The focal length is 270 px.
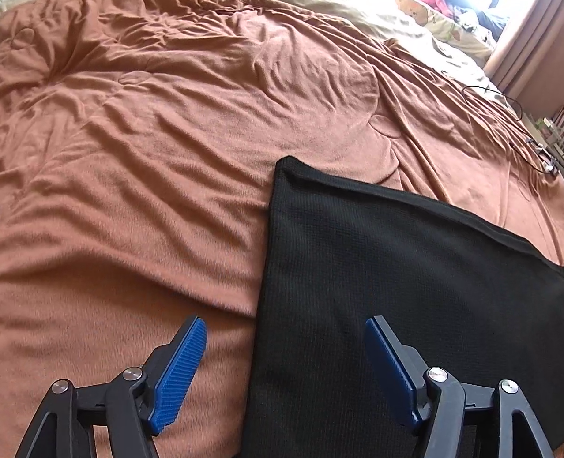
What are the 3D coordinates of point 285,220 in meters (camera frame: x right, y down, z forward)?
(0.003, -0.006, 0.216)

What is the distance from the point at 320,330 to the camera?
0.167 m

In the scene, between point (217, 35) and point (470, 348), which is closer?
point (470, 348)

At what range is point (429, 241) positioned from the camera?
0.760 ft

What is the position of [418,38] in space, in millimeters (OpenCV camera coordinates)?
(498, -714, 726)

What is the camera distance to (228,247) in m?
0.203

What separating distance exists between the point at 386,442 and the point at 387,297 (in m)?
0.110

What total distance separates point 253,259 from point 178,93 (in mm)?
254

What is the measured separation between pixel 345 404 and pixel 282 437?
4.5 cm

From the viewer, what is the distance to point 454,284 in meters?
0.213

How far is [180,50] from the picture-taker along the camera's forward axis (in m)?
0.361

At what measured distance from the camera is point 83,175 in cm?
20.6

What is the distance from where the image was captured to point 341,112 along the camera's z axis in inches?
13.97

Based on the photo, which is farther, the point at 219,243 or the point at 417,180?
the point at 417,180

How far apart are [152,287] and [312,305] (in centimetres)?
11.0

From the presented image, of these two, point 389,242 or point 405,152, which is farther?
point 405,152

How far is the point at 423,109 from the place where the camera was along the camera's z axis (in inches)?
15.44

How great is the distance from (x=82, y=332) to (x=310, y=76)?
0.429 m

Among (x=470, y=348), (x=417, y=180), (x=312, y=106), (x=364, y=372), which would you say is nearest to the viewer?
(x=364, y=372)

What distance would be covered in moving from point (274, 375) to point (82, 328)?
136mm

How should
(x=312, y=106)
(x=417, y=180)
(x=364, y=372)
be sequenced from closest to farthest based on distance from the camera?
(x=364, y=372) → (x=417, y=180) → (x=312, y=106)

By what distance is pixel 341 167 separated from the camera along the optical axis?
286 millimetres

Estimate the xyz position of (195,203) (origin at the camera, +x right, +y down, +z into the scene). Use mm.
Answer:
(-69, -21, 210)
